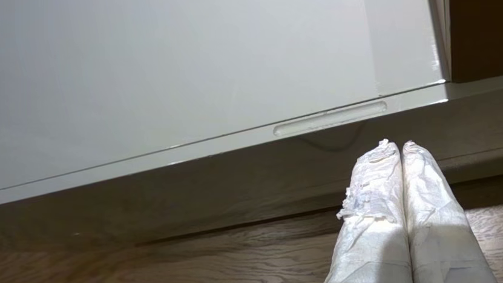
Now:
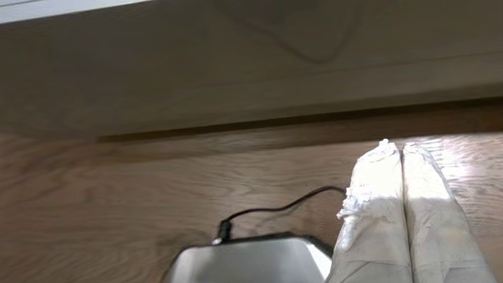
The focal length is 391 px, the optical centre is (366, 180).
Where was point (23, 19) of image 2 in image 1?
[85, 183]
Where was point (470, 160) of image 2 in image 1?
[494, 233]
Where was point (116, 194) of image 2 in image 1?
out of view
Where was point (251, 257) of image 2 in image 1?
out of view
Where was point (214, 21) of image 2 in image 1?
[247, 163]
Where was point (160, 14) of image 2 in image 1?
[200, 165]
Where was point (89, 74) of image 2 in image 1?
[134, 207]
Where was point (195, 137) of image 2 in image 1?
[226, 233]
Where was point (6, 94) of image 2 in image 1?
[61, 227]
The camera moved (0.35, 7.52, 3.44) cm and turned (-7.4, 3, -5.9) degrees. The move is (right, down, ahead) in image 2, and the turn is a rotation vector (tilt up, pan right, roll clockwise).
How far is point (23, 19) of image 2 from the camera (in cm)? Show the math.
In image 1: (85, 183)
Lens distortion: too large to triangulate
Depth by eye ≈ 38.9 cm
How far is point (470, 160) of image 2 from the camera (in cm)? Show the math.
In image 1: (494, 233)
Lens distortion: small
Corrected for the turn = (494, 233) rotated by (7.4, -3, 5.9) degrees = (467, 193)
Disparity in y = 193 − 160 = 33 px
Pixels from centre = 193 − 180 = 13 px
Depth = (focal length × move down − pixels from centre × move ahead) / disparity = (391 × 7.52 − 13 × 3.44) / 33 = (2940.32 − 44.72) / 33 = 2895.6 / 33 = 87.7 cm
